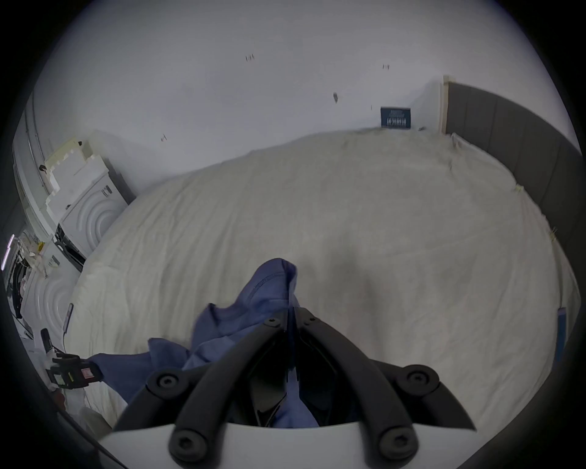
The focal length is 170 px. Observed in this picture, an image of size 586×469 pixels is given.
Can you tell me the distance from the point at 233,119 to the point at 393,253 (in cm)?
86.1

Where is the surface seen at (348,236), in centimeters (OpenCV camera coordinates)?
(8.3, 0.2, 25.5)

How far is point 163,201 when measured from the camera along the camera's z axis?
1.931 ft

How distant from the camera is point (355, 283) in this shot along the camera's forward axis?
20.3 cm

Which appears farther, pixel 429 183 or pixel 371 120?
pixel 371 120

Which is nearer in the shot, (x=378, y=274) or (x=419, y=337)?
(x=419, y=337)

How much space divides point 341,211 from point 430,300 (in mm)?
200

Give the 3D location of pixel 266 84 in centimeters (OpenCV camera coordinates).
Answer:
(-11.8, -66.1, 56.8)

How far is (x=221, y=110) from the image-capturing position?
0.646 metres

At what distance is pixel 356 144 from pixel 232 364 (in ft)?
2.068

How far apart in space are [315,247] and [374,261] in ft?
0.289

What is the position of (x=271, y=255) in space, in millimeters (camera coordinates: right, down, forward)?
(-34, 32, 263)

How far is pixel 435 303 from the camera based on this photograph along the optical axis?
0.153m

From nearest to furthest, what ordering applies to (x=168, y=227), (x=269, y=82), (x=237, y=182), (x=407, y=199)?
(x=407, y=199) → (x=168, y=227) → (x=237, y=182) → (x=269, y=82)

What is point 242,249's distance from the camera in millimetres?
286

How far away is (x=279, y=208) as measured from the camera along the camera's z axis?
343 millimetres

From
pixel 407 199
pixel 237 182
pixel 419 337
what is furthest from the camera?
pixel 237 182

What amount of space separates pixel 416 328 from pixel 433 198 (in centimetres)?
25.0

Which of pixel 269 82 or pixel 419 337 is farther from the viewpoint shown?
pixel 269 82

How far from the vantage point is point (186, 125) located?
68.5 cm

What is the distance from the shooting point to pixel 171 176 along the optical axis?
2.951 ft

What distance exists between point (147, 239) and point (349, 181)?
0.579 meters

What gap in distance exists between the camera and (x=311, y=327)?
79mm
